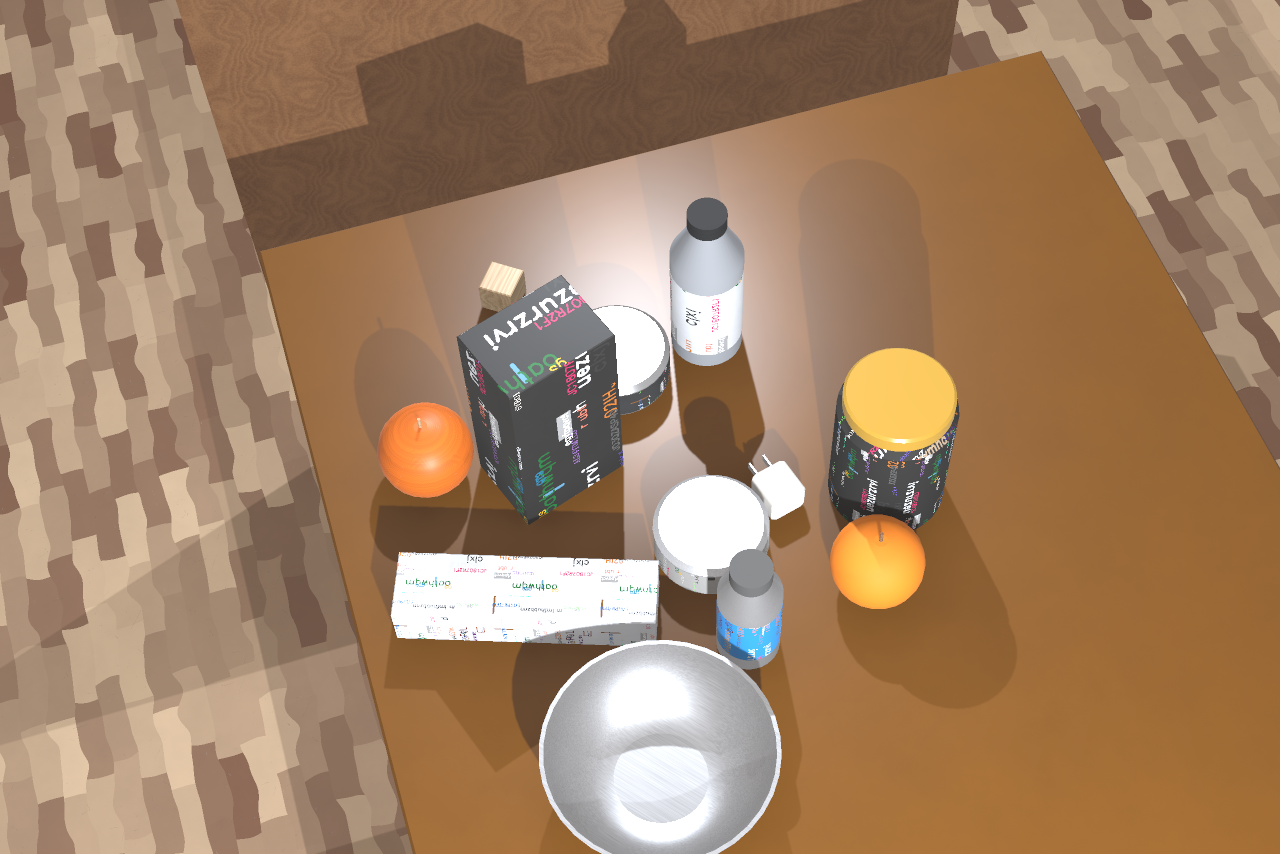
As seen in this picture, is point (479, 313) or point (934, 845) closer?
point (934, 845)

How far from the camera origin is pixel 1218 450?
4.793 feet

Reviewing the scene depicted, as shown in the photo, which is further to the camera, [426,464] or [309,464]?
[309,464]

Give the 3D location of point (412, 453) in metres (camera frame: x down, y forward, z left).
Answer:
(0.019, 1.407, 0.166)

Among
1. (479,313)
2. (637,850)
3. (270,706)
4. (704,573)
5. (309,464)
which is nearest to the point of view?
(637,850)

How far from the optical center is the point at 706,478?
1419 millimetres

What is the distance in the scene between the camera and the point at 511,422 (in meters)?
1.322

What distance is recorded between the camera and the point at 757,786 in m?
1.299

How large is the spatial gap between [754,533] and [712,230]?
22.0cm

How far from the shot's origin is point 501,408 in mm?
1325

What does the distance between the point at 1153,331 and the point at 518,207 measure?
0.523 meters

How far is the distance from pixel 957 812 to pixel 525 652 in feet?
1.059

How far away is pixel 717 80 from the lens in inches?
73.34

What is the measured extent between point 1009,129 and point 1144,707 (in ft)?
1.743

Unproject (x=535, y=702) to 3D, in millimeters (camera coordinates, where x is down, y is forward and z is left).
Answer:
(195, 1366, 74)

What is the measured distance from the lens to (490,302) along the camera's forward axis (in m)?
1.539

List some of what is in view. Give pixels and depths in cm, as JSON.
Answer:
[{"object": "bowl", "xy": [660, 751], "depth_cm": 133.9}, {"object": "box", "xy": [544, 398], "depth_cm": 132.3}]

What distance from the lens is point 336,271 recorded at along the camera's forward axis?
157.3 cm
